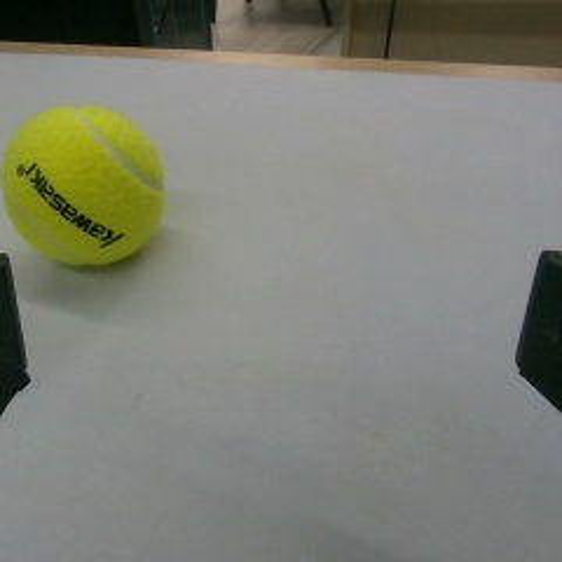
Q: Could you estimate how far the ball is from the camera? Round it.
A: 18 cm
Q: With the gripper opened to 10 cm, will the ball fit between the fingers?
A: yes
